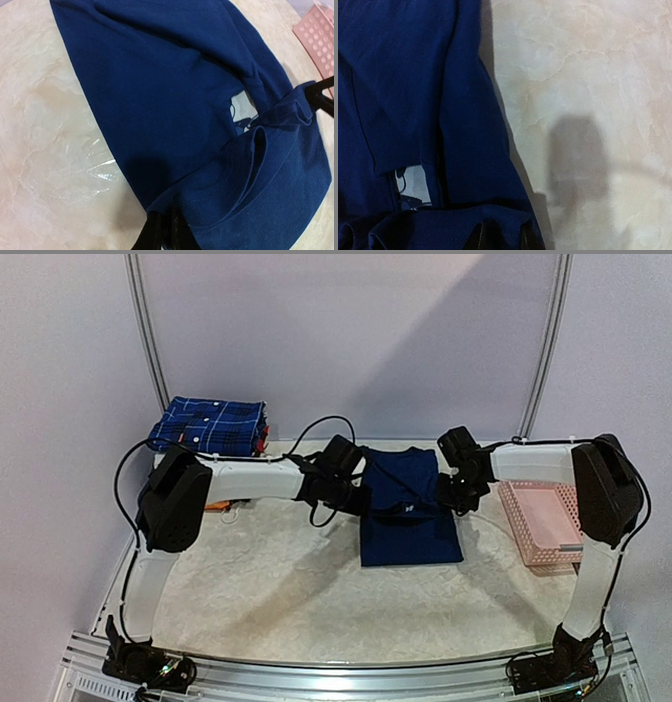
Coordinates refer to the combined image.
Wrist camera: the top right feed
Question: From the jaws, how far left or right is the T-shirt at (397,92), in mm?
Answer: Best guess: 71 mm to the left.

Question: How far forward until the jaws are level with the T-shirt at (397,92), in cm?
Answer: 6.4 cm ahead.

